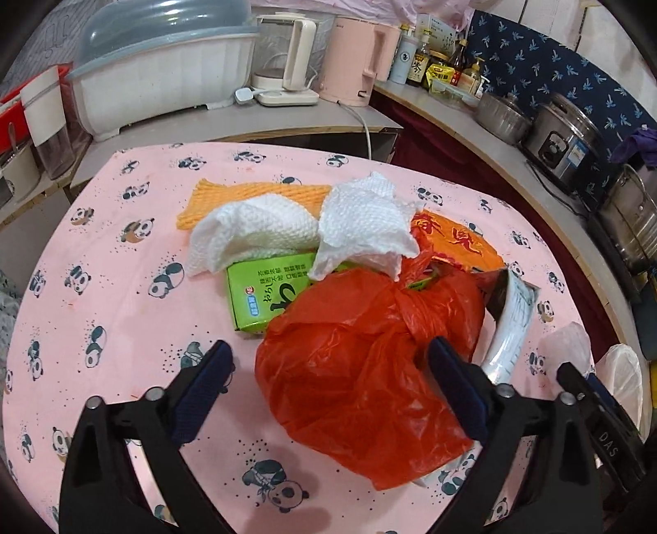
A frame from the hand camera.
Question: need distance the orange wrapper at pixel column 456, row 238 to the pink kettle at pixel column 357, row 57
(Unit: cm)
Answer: about 54 cm

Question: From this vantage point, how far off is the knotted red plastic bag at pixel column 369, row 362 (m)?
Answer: about 0.09 m

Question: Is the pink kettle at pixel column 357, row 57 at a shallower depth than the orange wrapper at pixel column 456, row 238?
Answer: nope

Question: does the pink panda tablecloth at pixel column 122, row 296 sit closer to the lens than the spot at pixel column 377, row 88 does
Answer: yep

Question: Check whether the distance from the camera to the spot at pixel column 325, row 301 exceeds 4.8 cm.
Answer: yep

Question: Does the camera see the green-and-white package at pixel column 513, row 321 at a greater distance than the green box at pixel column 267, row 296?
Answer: nope

